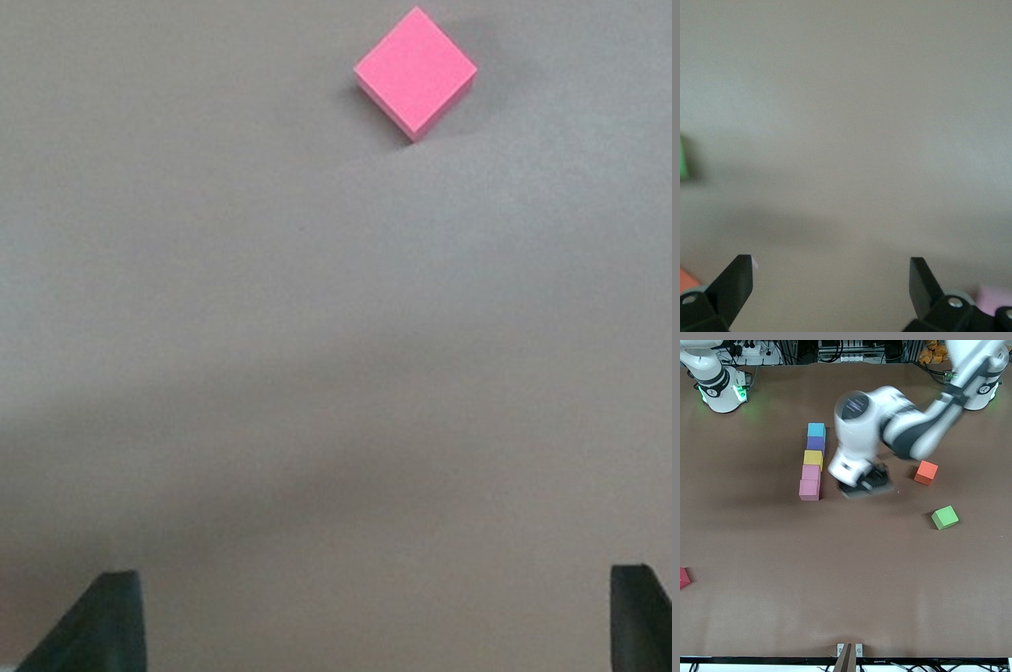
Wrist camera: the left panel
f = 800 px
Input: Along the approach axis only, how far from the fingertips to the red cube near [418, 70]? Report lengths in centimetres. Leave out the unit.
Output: 38.0
